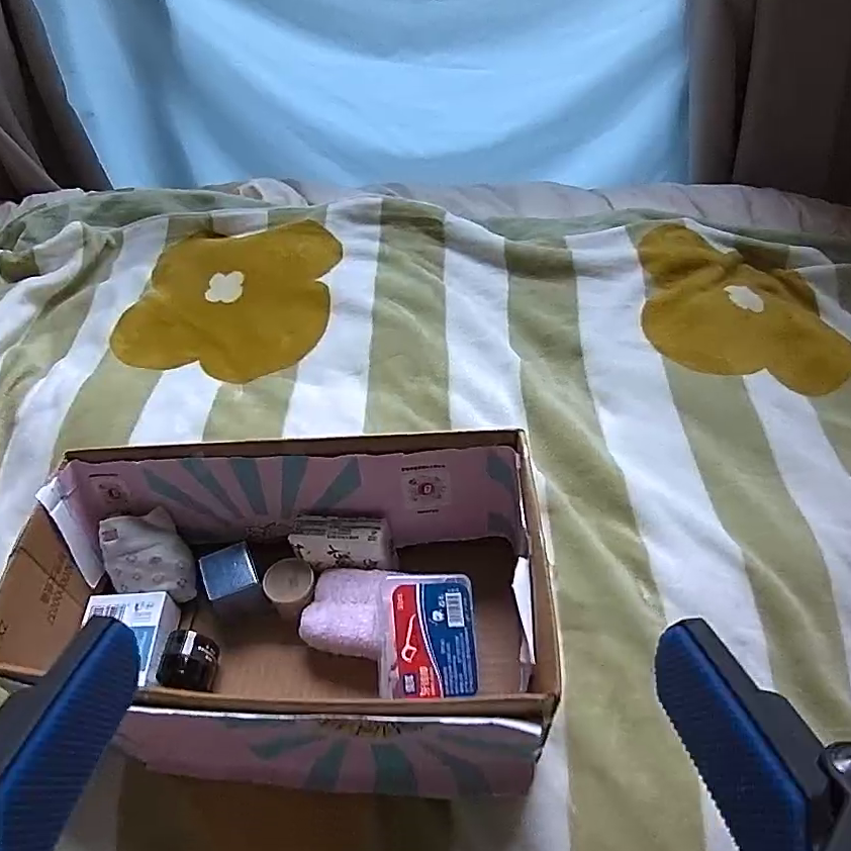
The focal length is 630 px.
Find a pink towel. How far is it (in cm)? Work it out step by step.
Location: (344, 612)
Opposite edges: (337, 655), (354, 569)
Span in the image = √((354 − 337)² + (655 − 569)²) = 88 px
True span ≈ 5.0 cm
Distance from the camera = focal length × true span ÷ span in the image = 630 × 5.0 ÷ 88 = 35.8 cm
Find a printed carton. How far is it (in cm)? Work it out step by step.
Location: (344, 542)
Opposite edges: (289, 543), (390, 543)
Span in the image = 390 − 289 = 101 px
True span ≈ 6.1 cm
Distance from the camera = focal length × true span ÷ span in the image = 630 × 6.1 ÷ 101 = 38.0 cm
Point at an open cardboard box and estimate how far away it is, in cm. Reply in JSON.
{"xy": [498, 489], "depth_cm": 35.6}
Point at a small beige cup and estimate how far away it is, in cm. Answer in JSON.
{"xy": [288, 582], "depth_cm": 36.1}
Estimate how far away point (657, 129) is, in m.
0.799
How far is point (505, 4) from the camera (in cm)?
69.7
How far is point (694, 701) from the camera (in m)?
0.091
